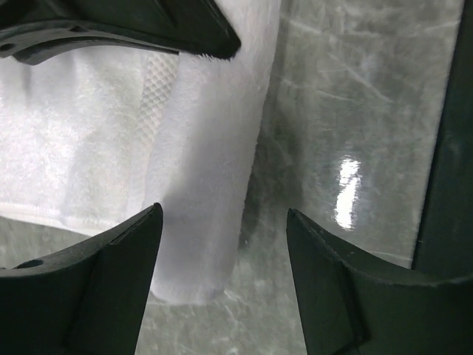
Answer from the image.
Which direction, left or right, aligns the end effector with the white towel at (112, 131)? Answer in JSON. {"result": "left"}
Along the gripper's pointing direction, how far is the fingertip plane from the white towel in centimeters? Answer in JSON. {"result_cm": 8.1}
